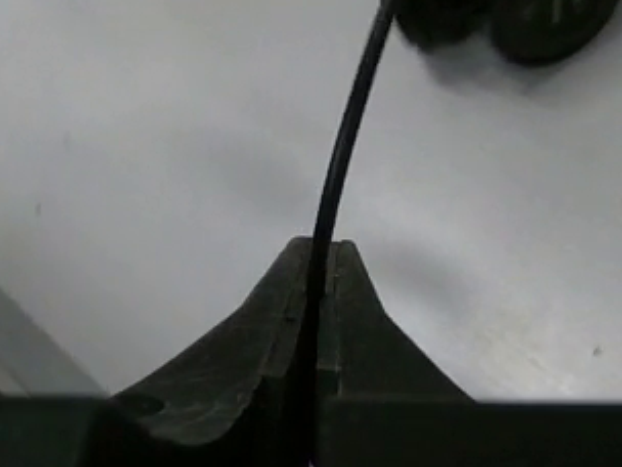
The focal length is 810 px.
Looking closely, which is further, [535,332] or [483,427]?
[535,332]

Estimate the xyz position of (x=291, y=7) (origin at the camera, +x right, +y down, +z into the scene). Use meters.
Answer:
(-0.010, -0.124, 0.432)

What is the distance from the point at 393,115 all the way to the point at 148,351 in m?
0.161

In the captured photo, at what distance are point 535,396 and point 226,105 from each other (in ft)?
0.713

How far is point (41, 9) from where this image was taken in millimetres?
519

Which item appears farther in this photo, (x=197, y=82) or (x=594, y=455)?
(x=197, y=82)

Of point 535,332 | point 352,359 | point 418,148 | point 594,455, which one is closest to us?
point 594,455

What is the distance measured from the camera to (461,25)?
1.122ft

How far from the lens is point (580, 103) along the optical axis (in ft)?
1.121

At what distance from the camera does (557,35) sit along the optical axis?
334mm

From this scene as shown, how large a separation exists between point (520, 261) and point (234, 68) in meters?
0.192

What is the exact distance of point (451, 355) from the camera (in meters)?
0.328

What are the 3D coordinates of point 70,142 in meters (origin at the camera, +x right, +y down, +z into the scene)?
(-0.137, -0.053, 0.463)

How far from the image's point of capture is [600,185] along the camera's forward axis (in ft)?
1.068

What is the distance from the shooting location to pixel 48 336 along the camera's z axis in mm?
421

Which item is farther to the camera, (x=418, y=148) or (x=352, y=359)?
(x=418, y=148)

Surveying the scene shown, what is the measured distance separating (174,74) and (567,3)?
222mm

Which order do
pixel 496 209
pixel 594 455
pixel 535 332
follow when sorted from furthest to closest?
pixel 496 209, pixel 535 332, pixel 594 455

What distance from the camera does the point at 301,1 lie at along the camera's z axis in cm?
43.0

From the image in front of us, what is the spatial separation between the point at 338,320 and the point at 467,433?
0.069 m

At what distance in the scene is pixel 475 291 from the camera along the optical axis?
0.332 metres

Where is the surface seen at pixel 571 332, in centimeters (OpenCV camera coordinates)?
(10.1, 3.8, 31.1)

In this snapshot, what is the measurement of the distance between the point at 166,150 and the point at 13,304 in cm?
11.5
